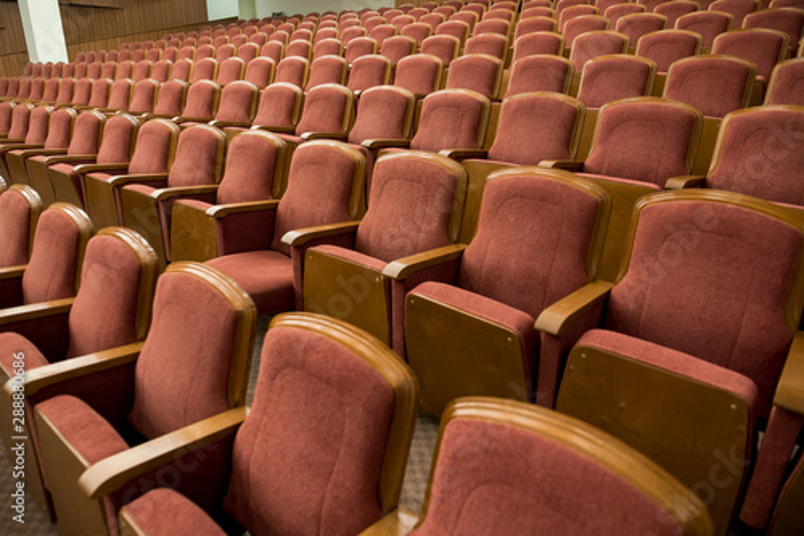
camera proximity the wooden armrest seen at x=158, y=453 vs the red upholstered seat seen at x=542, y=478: The red upholstered seat
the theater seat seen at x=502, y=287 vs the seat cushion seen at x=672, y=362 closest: The seat cushion
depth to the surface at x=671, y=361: 1.8 m
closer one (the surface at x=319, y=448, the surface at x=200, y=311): The surface at x=319, y=448
